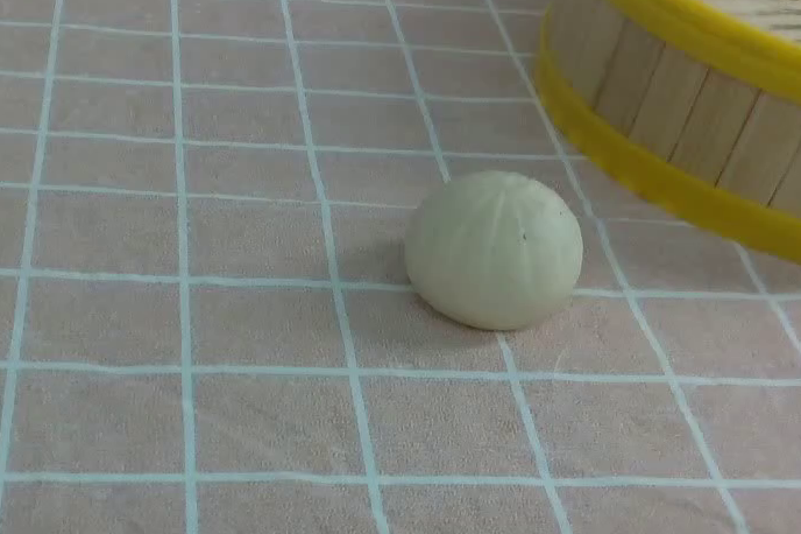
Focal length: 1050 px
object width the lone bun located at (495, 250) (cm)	5.1
